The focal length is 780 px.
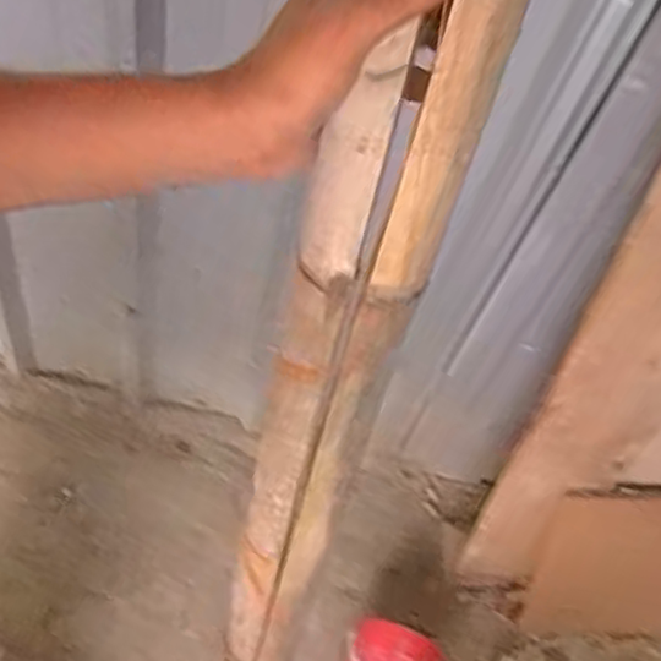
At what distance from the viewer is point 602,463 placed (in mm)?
1202

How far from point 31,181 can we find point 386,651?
1.019 m

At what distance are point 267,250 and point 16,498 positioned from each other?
0.706 metres

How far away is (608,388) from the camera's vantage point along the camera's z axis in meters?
1.092

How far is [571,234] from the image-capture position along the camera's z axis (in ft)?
3.603

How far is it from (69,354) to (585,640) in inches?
42.05

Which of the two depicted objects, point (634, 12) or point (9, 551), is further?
point (9, 551)

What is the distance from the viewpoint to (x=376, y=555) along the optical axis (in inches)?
55.42

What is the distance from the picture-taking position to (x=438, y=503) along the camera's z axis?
1.523m

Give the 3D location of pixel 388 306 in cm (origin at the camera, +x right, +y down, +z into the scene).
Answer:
(2.7, -1.0, 40.9)

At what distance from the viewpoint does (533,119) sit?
107.4 centimetres

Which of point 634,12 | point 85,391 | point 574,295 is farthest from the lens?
point 85,391

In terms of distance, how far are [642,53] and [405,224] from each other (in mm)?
631

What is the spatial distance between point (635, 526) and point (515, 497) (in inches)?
8.70

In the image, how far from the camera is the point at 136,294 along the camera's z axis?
1260 millimetres

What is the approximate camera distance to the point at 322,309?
1.365ft

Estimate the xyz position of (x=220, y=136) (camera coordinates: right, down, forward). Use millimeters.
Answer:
(-51, -86, 360)

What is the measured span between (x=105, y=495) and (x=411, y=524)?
22.91 inches

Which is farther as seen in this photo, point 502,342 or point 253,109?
point 502,342

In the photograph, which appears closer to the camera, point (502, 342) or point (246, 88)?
point (246, 88)

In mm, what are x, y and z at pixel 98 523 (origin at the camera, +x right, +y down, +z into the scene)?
(-433, 360, 1368)

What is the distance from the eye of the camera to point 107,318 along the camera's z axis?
1330 mm

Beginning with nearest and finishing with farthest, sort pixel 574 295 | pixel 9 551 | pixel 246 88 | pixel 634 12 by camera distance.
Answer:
pixel 246 88 < pixel 634 12 < pixel 574 295 < pixel 9 551
